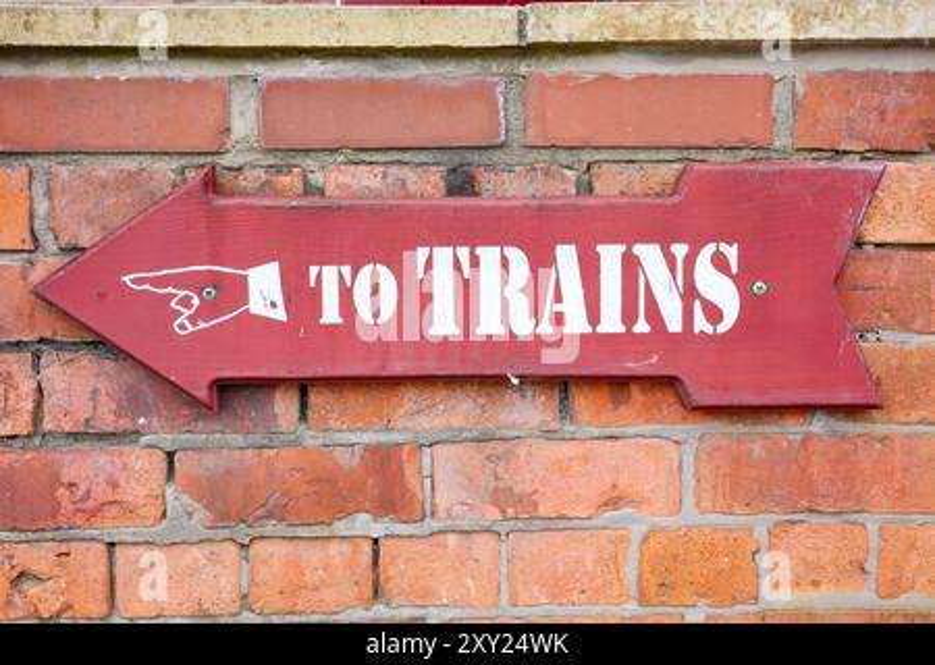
Question: How far is the red brick at 152,400 from me, looking through this camera? Use a full sentence.
Answer: The distance from the camera to the red brick at 152,400 is 1.44 m.

Question: I'd like the distance from the camera to the spot at pixel 445,549. Use a full sentence.
Answer: Measured from the camera, the spot at pixel 445,549 is 1.45 m away.

Question: How far away does the spot at pixel 196,90 sit from the point where this was shot? Use a full sentence.
Answer: As far as I can tell, the spot at pixel 196,90 is 1.42 m from the camera.

Question: What distance is the spot at pixel 717,86 from the camera at? Use a full sentence.
Answer: The spot at pixel 717,86 is at a depth of 1.42 m.

Question: Find the distance between the spot at pixel 510,98 and the camera. Use a full sentence.
Answer: The estimated depth of the spot at pixel 510,98 from the camera is 1.42 m.

Question: distance the spot at pixel 445,549 and the red brick at 152,400
Use a full sentence.
Answer: The estimated distance from the red brick at 152,400 to the spot at pixel 445,549 is 0.30 m.

Question: Work out how far the spot at pixel 510,98 is from the spot at pixel 717,86. Use a full sentence.
Answer: The distance separating the spot at pixel 510,98 and the spot at pixel 717,86 is roughly 0.18 m.

